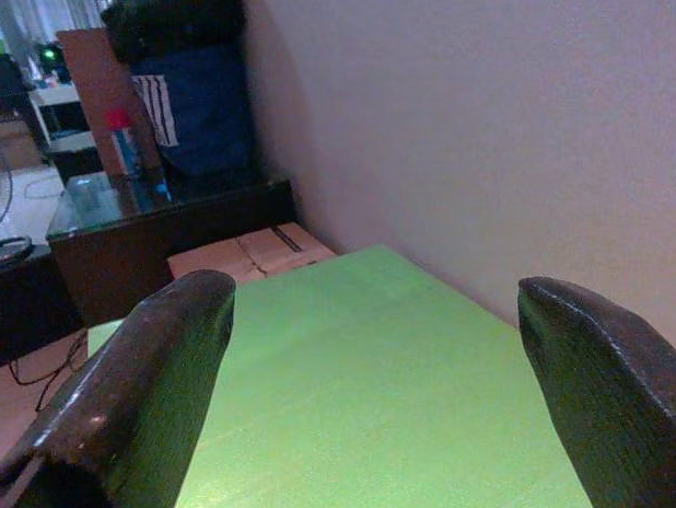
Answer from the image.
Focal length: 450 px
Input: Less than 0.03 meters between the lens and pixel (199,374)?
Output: no
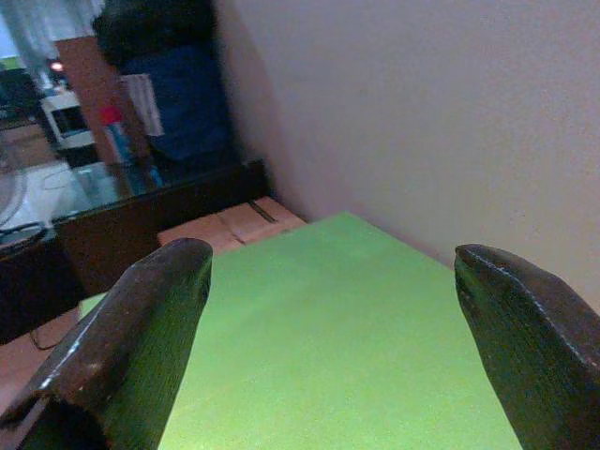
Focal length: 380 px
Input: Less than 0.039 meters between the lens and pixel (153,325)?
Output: no
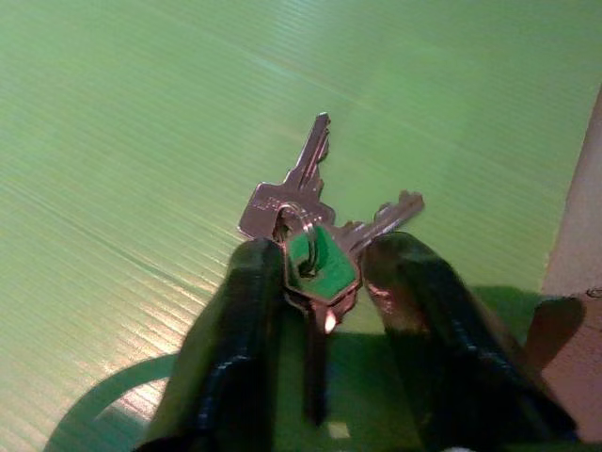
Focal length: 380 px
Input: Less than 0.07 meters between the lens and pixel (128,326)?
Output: no
